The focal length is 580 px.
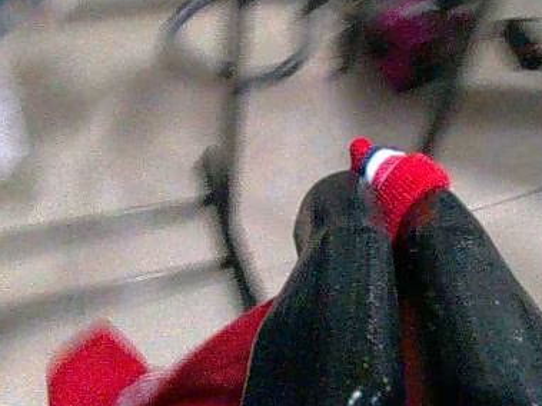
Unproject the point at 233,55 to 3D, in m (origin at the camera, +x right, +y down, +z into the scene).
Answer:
(-0.048, -0.188, 0.730)

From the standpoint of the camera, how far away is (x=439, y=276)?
0.07 meters

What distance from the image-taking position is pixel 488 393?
0.06 meters

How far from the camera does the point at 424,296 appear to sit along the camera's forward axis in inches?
2.69

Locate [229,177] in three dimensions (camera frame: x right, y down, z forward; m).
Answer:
(-0.063, -0.040, 0.895)

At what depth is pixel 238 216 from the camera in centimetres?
104.8

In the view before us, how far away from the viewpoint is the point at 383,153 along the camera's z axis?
0.09m

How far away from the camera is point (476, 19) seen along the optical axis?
65.0 centimetres

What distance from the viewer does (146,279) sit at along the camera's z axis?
3.138 ft

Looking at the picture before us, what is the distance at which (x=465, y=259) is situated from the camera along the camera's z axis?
69 mm

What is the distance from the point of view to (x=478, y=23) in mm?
653

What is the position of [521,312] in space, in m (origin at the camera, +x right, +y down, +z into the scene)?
(0.028, 0.012, 0.063)
